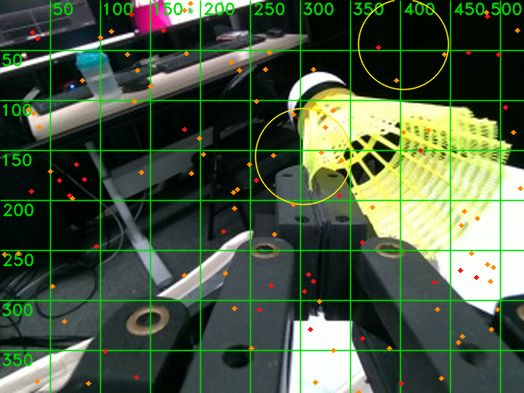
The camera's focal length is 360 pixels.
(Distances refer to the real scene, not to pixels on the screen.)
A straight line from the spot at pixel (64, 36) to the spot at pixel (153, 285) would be 99 cm long.
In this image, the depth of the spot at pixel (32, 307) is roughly 153 cm.
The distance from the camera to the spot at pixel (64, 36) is 133 cm.
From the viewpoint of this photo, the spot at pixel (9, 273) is 171 cm away.
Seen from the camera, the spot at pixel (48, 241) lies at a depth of 153 cm.
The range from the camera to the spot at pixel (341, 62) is 137 cm.
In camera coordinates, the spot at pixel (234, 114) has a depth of 106 cm.
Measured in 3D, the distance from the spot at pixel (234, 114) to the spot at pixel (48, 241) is 103 cm.
